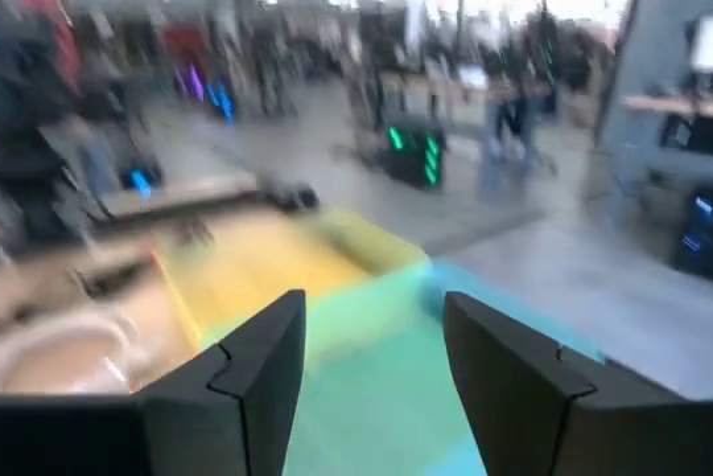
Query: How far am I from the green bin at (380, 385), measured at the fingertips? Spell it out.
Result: twenty-eight centimetres
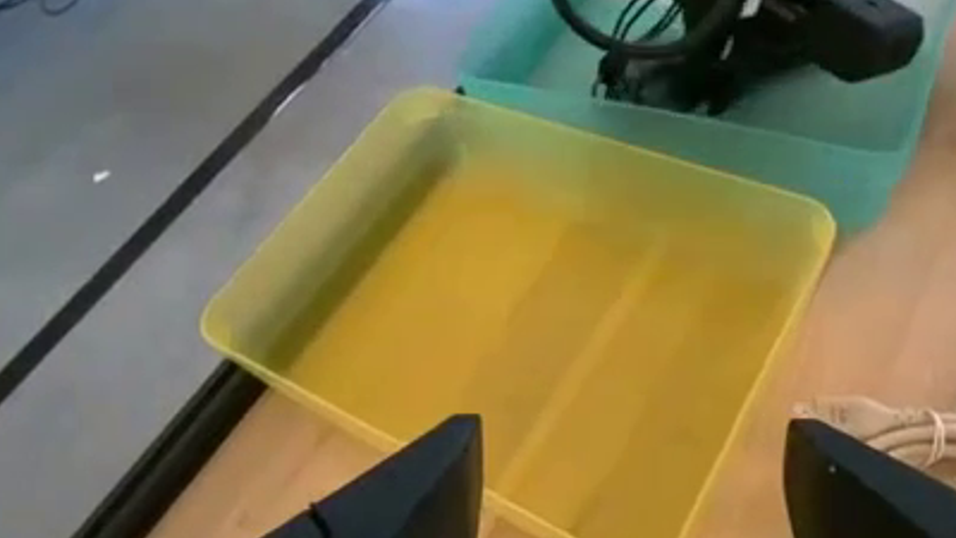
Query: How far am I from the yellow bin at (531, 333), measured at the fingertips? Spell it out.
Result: thirty-one centimetres
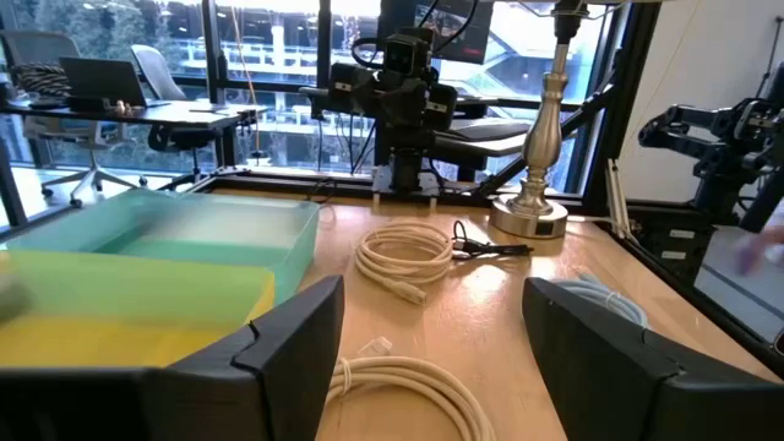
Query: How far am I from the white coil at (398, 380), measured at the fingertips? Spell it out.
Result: twenty-three centimetres
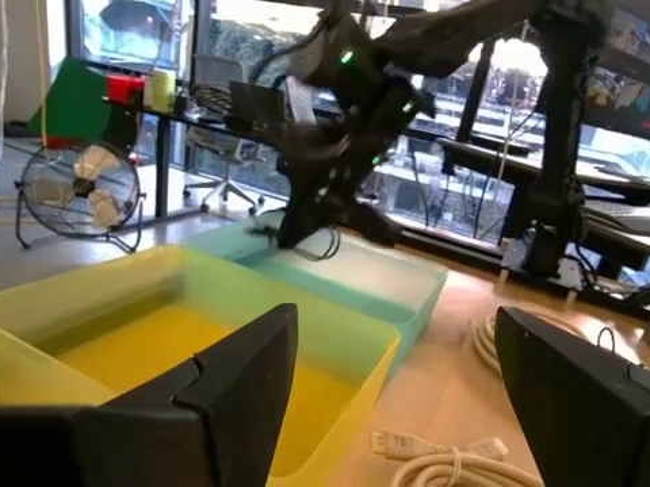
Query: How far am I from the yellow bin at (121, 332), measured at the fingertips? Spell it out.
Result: thirty-seven centimetres
